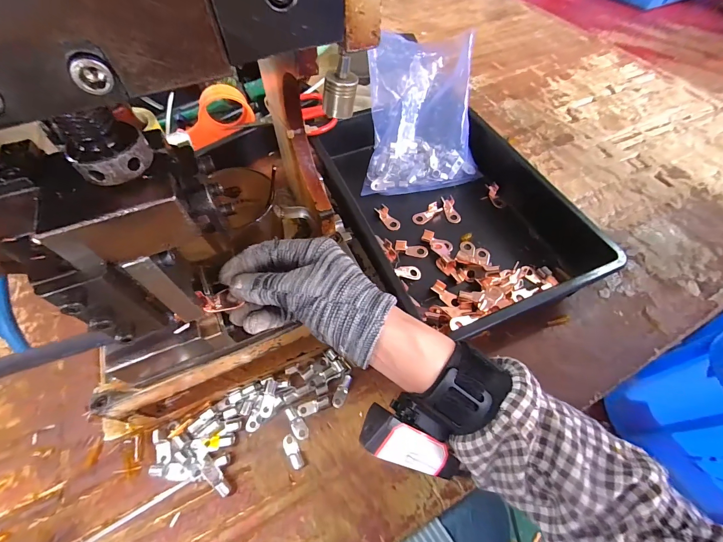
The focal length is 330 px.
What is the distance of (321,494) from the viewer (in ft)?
0.947

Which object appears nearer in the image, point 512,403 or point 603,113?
point 512,403

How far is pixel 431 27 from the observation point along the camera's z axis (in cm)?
77.8

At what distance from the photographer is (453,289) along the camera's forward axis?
0.391 meters

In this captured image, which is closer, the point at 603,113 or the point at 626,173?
the point at 626,173

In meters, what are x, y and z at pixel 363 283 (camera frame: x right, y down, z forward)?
(0.001, 0.008, 0.222)

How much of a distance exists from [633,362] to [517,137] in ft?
1.267

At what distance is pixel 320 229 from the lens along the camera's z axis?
1.130 ft

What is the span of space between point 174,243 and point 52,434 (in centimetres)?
30.8

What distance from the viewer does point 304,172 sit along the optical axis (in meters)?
0.332

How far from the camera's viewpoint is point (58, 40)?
0.095m

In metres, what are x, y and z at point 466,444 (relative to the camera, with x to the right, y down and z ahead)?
(0.068, 0.113, 0.211)

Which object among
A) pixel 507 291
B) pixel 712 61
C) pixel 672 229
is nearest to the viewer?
pixel 507 291

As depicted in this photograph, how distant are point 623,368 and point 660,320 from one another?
0.083 meters

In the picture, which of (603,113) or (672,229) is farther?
(603,113)

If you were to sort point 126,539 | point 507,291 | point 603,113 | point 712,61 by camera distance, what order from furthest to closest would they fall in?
point 712,61
point 603,113
point 507,291
point 126,539

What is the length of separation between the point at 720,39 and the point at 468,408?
3.916 feet

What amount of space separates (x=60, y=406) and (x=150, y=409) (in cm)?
10.9

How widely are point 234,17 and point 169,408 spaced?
32.6 centimetres

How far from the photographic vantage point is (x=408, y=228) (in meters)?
0.443

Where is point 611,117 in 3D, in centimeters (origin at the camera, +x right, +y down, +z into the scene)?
(45.4, -27.9, 59.2)

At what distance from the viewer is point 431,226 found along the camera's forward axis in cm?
44.6

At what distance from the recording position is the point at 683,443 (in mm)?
306
